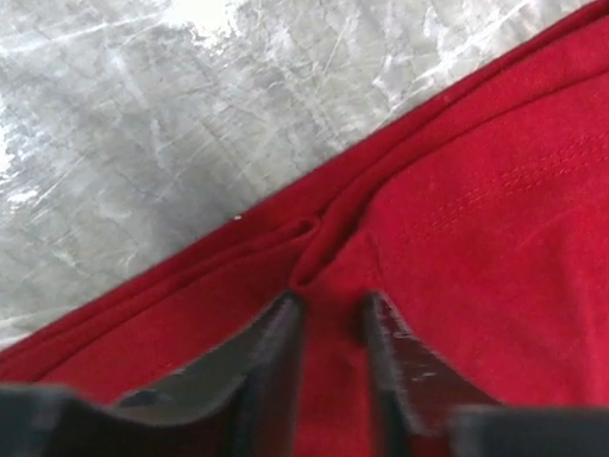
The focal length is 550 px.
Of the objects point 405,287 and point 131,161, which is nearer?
point 131,161

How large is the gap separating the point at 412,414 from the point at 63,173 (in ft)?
0.34

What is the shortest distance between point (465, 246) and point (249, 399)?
102 millimetres

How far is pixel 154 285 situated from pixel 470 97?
0.10 meters

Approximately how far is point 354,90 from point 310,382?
88 millimetres

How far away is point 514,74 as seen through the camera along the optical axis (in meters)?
0.15

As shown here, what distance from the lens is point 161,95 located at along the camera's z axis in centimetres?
13.5

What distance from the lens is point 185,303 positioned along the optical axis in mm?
148

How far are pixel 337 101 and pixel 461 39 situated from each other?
0.04m

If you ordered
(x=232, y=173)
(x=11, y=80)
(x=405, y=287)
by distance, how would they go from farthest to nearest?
(x=405, y=287) → (x=232, y=173) → (x=11, y=80)

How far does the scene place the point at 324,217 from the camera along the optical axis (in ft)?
0.50

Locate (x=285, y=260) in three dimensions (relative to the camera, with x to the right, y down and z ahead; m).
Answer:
(-0.005, 0.009, 0.152)

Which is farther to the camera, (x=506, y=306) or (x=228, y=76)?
(x=506, y=306)

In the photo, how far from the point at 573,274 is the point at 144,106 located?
5.73 inches

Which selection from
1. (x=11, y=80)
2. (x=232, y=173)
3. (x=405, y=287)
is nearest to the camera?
(x=11, y=80)

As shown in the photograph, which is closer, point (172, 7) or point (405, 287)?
point (172, 7)

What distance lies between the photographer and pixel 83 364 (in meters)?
0.15

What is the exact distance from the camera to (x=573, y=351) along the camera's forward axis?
19.2 centimetres

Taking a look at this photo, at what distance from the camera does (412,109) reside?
154 millimetres

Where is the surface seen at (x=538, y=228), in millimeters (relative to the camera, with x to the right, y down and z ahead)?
(76, 0, 170)

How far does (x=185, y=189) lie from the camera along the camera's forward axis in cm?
14.4

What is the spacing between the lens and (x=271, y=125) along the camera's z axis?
14.5cm

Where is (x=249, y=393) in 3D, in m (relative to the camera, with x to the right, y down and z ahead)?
(-0.008, 0.026, 0.086)
